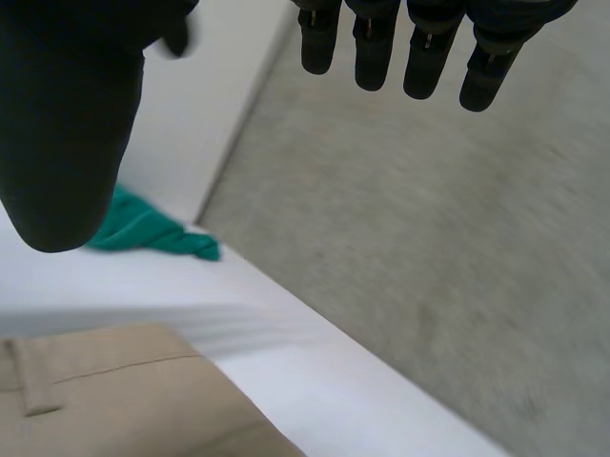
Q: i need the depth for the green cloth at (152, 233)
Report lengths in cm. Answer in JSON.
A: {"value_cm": 61.8}
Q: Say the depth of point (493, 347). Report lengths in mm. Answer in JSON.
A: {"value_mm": 567}
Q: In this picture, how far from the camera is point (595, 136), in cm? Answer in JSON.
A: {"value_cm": 53.7}
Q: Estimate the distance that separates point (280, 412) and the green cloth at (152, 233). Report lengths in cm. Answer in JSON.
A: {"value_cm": 37.4}
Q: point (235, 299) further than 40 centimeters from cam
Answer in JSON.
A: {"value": true}
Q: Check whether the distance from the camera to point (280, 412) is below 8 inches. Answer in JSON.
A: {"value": false}
